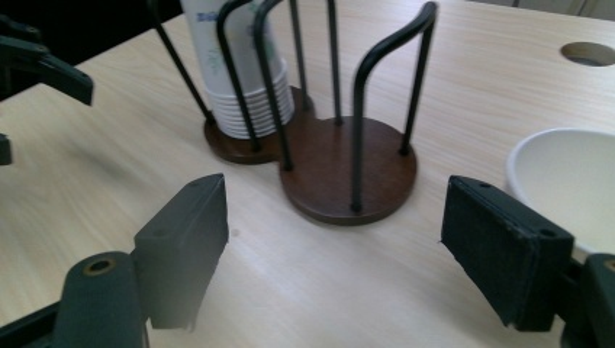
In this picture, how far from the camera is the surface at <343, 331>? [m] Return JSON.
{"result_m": 0.176}
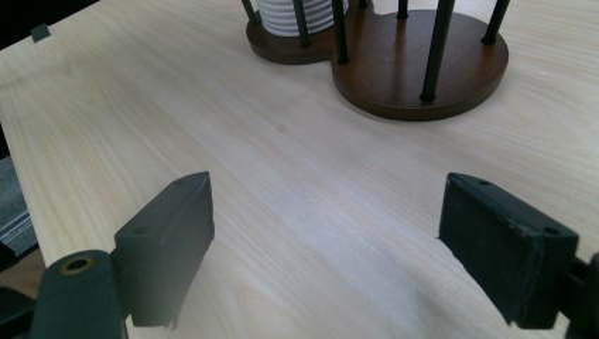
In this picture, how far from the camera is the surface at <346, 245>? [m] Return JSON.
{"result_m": 0.142}
